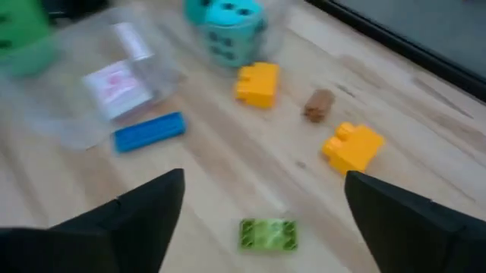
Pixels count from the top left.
The brick has a depth from the camera of 27cm.
In the photo, the brick is found to the right of the gripper.
